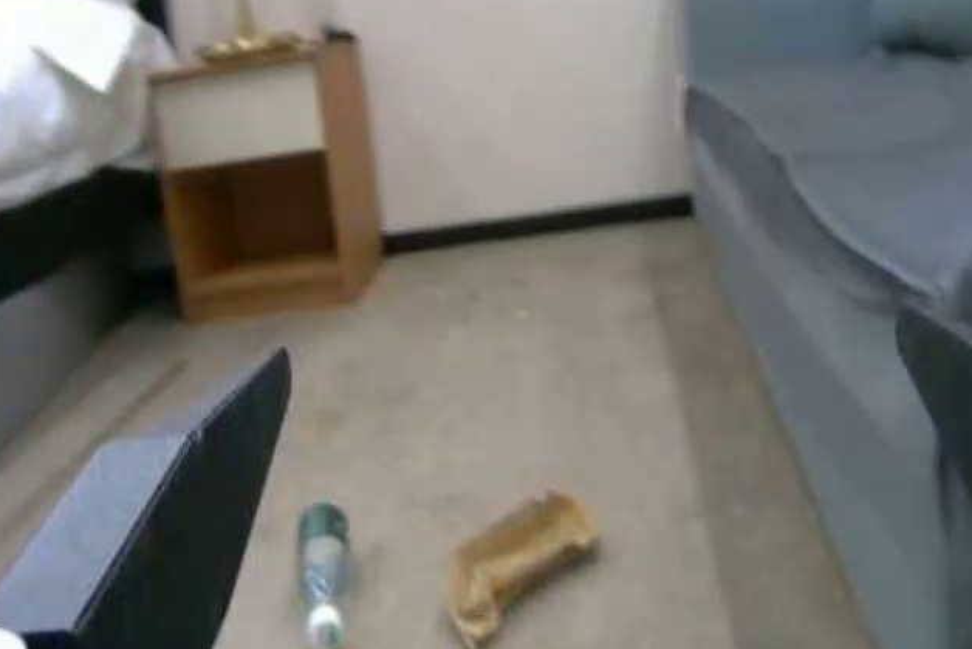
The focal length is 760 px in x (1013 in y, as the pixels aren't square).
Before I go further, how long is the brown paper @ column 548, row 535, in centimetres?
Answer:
16.9 centimetres.
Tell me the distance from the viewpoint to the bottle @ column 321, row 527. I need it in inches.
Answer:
32.8 inches.
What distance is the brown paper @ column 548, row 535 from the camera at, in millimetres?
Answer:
809 millimetres.
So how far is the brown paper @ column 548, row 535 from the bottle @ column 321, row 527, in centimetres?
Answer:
25.0 centimetres.
